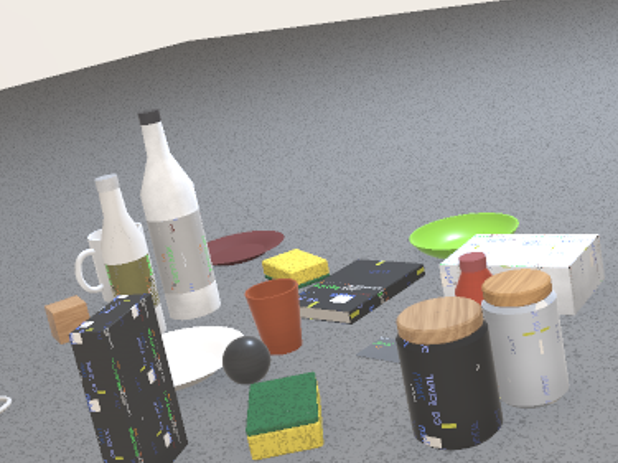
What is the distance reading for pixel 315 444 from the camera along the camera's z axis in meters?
0.98

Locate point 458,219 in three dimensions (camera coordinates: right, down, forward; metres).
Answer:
(0.237, -0.018, 1.532)

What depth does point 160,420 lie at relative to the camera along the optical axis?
1.00 metres

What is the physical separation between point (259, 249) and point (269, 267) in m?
0.18

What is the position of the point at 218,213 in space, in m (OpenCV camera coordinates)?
(-0.183, -0.037, 1.999)

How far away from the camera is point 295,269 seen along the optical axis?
4.765ft

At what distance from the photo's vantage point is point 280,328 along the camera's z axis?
3.989 feet

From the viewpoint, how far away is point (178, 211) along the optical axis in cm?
138.3

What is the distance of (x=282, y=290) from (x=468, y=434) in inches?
16.08

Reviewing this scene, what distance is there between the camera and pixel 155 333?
3.306 ft

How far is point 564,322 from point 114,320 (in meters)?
0.53

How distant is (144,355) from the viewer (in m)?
0.98

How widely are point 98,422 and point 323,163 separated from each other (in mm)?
1363

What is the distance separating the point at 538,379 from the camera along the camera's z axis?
95.3 centimetres
